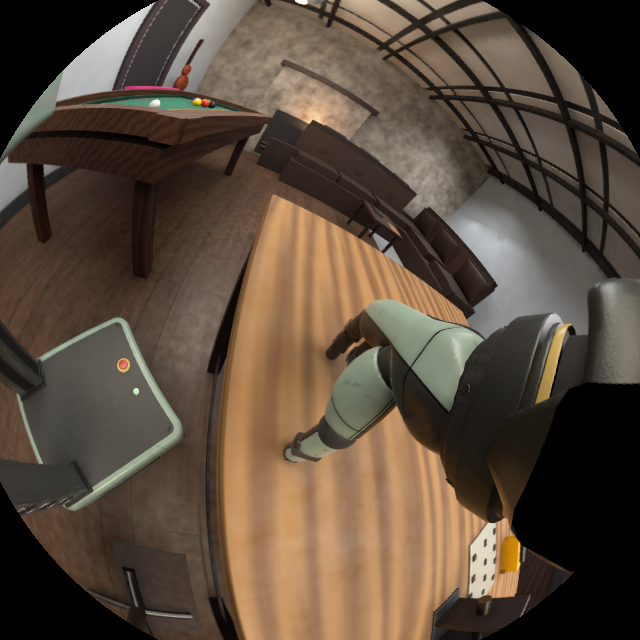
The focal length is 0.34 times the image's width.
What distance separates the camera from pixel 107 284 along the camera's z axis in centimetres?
73.7

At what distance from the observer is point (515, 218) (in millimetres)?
2858

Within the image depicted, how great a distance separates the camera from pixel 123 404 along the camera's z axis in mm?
416

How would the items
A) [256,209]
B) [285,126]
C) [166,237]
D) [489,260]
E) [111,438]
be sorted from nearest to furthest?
[111,438], [166,237], [256,209], [285,126], [489,260]

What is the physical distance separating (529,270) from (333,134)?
4.248 metres

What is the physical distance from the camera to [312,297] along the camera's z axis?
0.845 feet

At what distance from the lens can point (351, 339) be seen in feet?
0.600

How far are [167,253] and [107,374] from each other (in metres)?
0.920

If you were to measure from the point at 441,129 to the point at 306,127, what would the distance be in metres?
2.881

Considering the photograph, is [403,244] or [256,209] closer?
[256,209]

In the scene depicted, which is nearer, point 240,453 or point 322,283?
point 240,453

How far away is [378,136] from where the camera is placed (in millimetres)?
3061

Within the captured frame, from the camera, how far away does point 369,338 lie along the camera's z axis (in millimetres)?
116

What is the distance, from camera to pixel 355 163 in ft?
10.152

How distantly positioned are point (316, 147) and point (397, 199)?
6.177ft

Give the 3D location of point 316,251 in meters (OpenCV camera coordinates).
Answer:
(-0.005, -0.108, 0.328)

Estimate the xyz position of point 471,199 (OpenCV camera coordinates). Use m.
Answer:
(3.843, -3.057, 3.928)

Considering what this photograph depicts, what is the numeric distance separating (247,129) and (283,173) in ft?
5.120

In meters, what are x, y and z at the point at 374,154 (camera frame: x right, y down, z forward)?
(1.106, -3.358, 3.389)

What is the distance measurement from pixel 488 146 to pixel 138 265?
5.350 metres

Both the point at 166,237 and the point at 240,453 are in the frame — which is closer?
the point at 240,453

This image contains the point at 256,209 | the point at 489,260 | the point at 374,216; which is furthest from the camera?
the point at 489,260

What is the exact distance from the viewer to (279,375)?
6.91 inches
